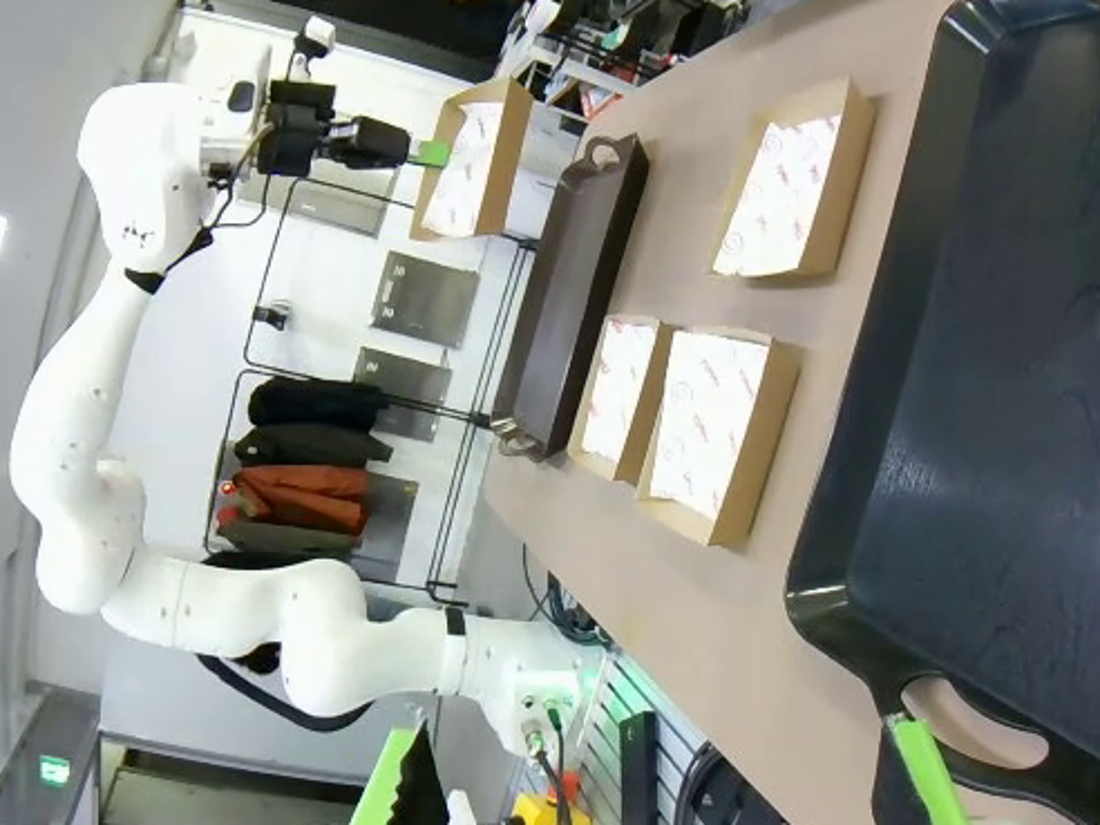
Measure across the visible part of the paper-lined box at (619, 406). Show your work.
Real size ≈ 14.7 cm
Endpoints: (601, 474), (644, 319)
Size in pixels = √((644 − 601)² + (474 − 319)²) = 161 px
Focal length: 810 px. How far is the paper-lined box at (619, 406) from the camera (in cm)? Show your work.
Distance = focal length × real size / size in pixels = 810 × 14.7 / 161 = 74.0 cm
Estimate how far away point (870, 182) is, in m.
0.485
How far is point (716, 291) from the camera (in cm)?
64.6
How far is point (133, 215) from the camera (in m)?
0.597
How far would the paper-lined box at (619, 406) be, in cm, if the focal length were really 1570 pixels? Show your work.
Distance = focal length × real size / size in pixels = 1570 × 14.7 / 161 = 143.3 cm
